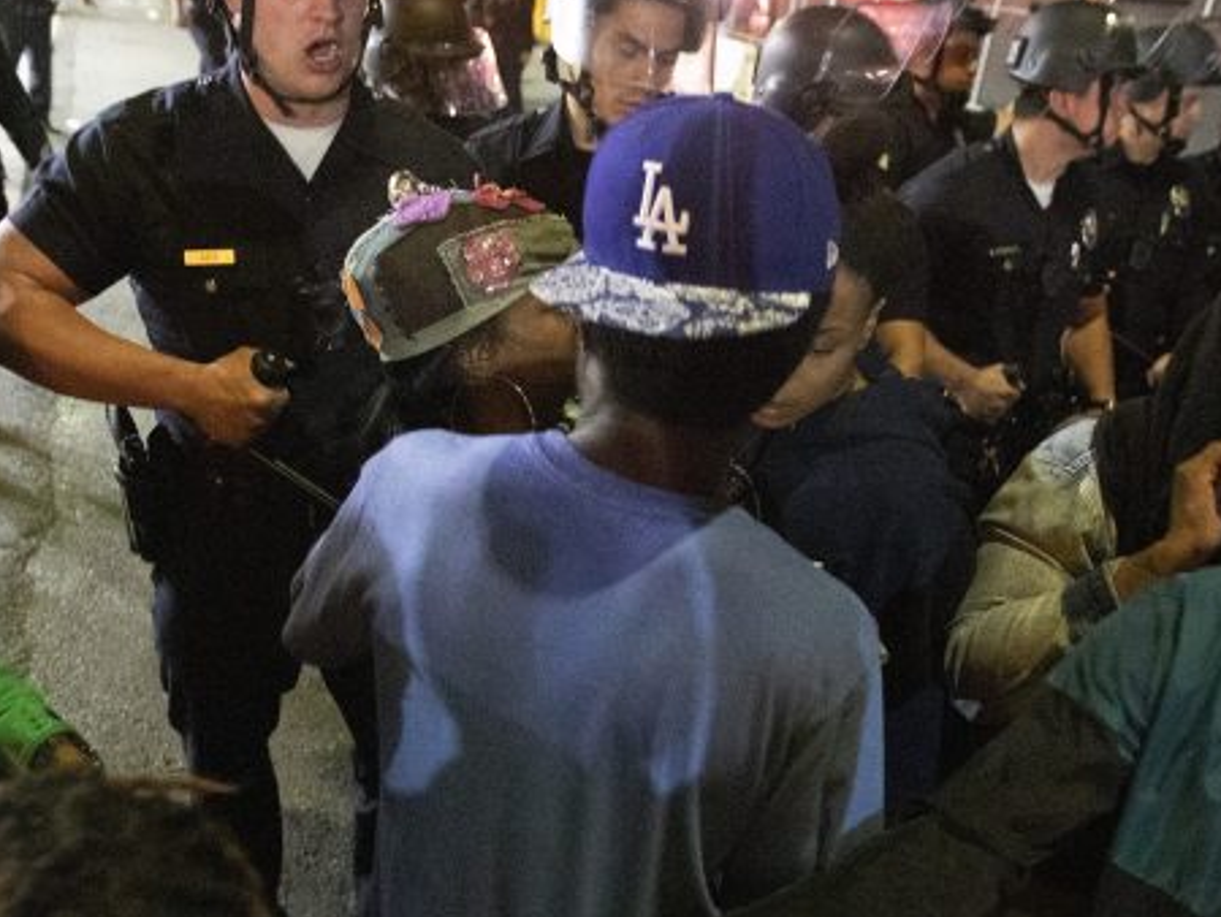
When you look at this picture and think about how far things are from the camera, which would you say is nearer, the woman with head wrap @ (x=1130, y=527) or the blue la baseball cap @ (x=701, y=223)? blue la baseball cap
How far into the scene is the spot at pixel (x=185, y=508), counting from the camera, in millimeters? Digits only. 1665
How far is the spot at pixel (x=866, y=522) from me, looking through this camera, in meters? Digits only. 1.40
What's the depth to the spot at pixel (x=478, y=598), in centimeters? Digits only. 93
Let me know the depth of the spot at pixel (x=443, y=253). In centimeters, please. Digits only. 142
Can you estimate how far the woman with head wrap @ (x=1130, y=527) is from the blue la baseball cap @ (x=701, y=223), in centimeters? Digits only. 70
